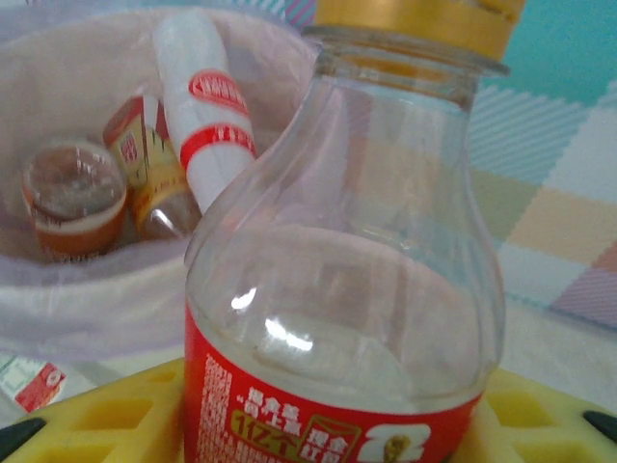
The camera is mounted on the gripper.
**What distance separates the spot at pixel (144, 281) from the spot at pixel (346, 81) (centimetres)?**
12.7 cm

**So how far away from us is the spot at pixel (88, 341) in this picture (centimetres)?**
19.1 cm

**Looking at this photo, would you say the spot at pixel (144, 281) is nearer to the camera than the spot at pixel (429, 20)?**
no

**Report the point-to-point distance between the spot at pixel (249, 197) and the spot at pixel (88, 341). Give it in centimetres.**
16.7 cm

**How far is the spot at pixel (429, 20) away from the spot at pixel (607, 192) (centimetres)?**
38.1 cm

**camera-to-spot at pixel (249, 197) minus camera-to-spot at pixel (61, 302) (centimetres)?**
-8.6 cm

